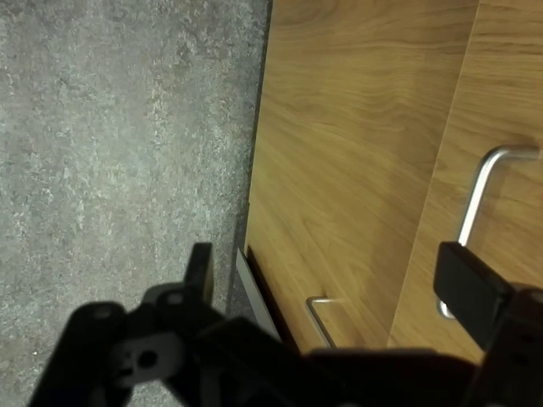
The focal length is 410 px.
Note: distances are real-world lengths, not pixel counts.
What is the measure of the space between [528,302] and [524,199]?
148 millimetres

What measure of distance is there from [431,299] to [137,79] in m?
0.754

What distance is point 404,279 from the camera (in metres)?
0.361

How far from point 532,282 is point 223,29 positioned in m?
0.789

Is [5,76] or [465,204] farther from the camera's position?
[5,76]

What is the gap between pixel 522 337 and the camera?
0.314 ft

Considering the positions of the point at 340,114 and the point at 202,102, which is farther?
the point at 202,102

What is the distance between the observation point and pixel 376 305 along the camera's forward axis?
15.80 inches

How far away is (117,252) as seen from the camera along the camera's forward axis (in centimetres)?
99.7

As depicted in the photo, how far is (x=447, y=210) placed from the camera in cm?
30.4

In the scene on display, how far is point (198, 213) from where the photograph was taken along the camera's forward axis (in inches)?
39.60

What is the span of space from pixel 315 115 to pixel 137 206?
565 millimetres

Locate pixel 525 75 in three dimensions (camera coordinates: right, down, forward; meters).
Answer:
(0.143, -0.073, 0.246)

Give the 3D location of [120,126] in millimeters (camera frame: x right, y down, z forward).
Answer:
(-330, -169, 887)

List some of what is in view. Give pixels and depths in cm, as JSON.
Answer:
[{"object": "drawer", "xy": [541, 220], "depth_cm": 23.3}, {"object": "handle", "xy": [475, 199], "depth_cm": 25.4}]

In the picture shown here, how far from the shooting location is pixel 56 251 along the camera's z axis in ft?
3.143

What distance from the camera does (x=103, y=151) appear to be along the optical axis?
899 millimetres

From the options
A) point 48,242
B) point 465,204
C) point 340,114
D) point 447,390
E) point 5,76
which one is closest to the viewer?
point 447,390
